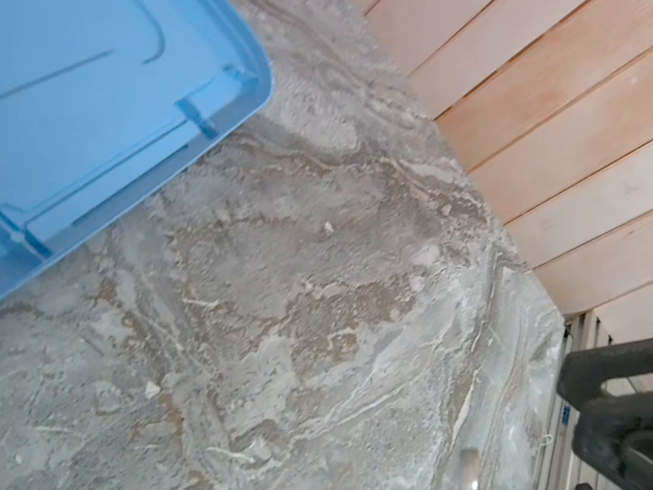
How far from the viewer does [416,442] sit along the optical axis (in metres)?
0.32

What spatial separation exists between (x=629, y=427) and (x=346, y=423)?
18.5 centimetres

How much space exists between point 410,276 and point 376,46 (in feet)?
0.68

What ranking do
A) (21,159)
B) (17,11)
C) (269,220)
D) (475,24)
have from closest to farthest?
1. (21,159)
2. (17,11)
3. (269,220)
4. (475,24)

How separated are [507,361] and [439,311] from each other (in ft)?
0.28

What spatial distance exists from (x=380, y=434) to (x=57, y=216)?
18.7 centimetres

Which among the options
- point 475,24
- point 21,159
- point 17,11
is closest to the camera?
point 21,159

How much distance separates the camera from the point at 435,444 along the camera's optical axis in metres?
0.33

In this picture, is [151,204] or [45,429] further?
[151,204]

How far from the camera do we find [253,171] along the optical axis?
325 mm

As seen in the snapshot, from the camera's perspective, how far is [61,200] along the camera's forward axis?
248 mm

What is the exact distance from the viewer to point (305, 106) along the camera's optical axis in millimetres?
377

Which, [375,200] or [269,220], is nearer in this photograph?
[269,220]

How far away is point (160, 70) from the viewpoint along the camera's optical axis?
304 millimetres

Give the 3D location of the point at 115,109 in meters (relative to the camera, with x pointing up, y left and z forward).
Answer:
(0.058, 0.092, 0.280)

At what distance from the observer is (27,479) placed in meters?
0.21

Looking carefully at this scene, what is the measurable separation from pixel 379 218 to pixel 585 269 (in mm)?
312

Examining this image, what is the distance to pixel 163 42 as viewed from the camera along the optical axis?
0.31m

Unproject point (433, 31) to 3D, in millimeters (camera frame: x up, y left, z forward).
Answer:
(200, -110, 516)

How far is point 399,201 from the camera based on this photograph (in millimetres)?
402

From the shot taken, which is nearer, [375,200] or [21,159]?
[21,159]

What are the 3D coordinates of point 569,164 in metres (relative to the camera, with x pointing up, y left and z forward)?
(0.080, -0.255, 0.502)

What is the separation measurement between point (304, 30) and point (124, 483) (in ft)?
1.00
